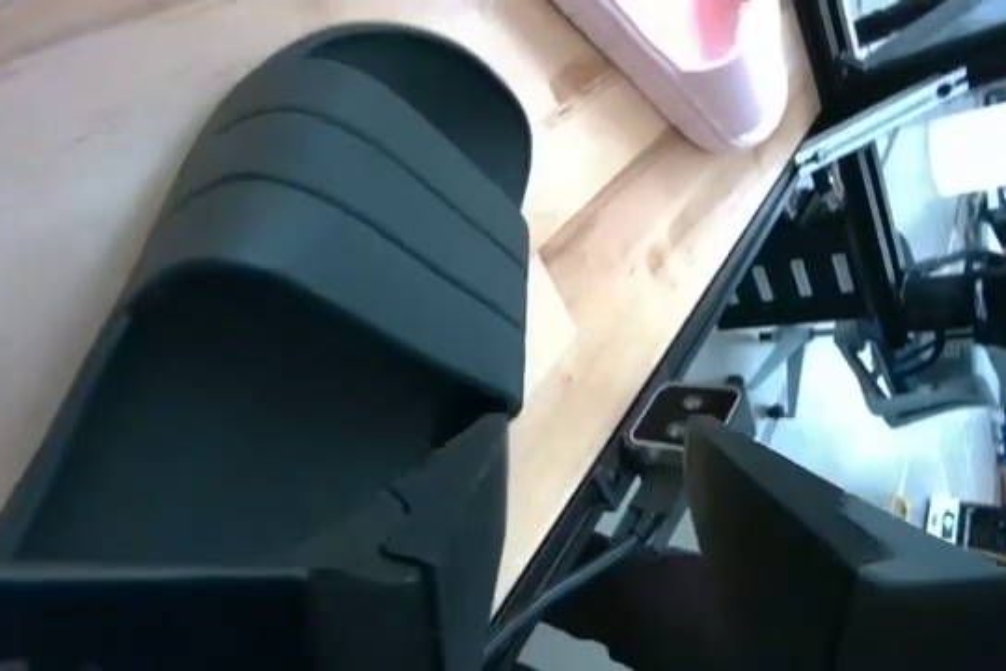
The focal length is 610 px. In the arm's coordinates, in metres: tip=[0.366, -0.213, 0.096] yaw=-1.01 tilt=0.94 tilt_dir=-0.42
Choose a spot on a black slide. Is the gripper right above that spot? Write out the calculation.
Black slide: pixel (308, 351)
Where the gripper would land: (327, 433)
Gap right in the image ≈ -0.009 m
Gap up in the image ≈ 0.023 m
Image right, in the arm's axes = (cos(yaw), sin(yaw)) = (cos(-1.01), sin(-1.01)) = (0.532, -0.847)
Image up, in the arm's axes = (-sin(yaw), cos(yaw)) = (0.847, 0.532)
Move = gap right * image right + gap up * image up = -0.009 * (0.532, -0.847) + 0.023 * (0.847, 0.532) = (0.015, 0.020) m
Target = tip + move = (0.366, -0.213) + (0.015, 0.020) = (0.381, -0.193) m
Length of the move = sqrt(0.015^2 + 0.020^2) = 0.025 m
Lined up (within 0.02 m)? 0.025 >= 0.02, so no
